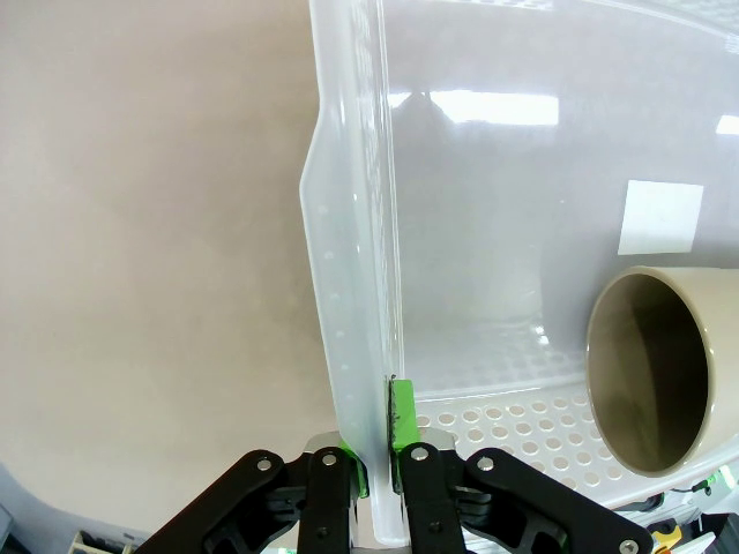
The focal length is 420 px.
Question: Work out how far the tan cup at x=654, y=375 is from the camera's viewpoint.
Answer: It's 17.6 centimetres away.

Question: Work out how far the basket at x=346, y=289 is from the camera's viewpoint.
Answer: It's 8.8 centimetres away.

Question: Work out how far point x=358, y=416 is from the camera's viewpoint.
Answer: It's 9.9 centimetres away.

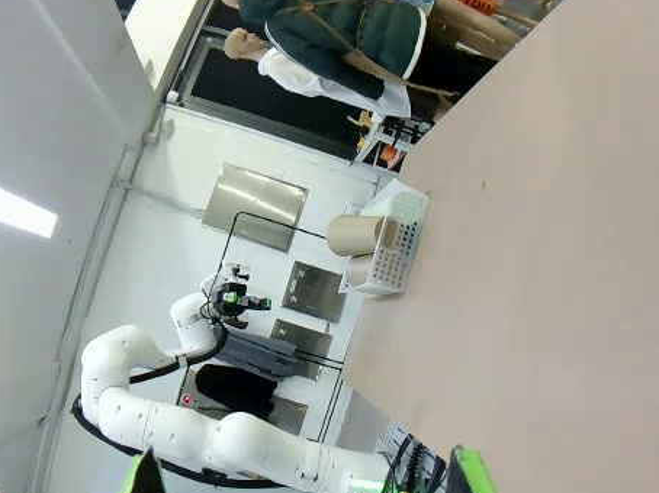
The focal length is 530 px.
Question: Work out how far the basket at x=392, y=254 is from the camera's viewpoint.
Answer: It's 90.7 centimetres away.

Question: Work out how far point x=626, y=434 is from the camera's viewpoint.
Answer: It's 29.7 centimetres away.

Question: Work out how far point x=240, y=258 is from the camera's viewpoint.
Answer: It's 420.3 centimetres away.

